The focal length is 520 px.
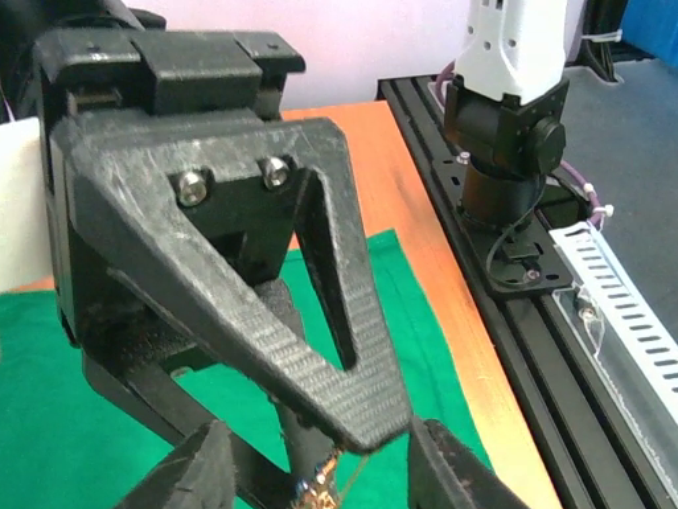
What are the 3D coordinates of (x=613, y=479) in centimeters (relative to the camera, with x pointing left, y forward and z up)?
(-17.1, 32.5, -14.0)

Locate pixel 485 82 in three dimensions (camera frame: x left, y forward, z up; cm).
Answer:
(-10.5, 38.1, 12.4)

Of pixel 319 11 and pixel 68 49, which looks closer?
pixel 68 49

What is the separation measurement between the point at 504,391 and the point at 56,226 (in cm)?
33.0

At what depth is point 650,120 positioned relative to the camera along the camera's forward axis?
0.63 meters

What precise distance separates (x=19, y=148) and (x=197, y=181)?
0.05 meters

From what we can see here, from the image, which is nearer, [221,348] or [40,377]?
[221,348]

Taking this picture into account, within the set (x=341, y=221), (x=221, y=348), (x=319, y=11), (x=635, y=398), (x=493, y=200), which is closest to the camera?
(x=221, y=348)

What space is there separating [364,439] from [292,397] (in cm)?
1.5

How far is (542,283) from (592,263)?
2.41 inches

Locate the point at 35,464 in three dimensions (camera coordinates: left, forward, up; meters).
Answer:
(0.207, 0.336, -0.143)

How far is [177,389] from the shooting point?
137 mm

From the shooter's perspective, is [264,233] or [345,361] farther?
[264,233]

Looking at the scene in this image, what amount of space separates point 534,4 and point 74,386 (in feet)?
1.37

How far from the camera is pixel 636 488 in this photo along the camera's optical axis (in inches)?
12.86

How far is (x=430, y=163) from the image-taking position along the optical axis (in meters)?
0.58

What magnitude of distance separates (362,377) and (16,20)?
0.16 metres

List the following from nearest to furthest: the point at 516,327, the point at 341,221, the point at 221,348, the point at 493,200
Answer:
1. the point at 221,348
2. the point at 341,221
3. the point at 516,327
4. the point at 493,200

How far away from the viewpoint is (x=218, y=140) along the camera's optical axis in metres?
0.11

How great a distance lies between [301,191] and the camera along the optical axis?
0.13 meters

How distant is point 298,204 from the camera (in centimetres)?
13.1

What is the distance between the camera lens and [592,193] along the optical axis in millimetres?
517

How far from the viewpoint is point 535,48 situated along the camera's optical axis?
35.3 cm
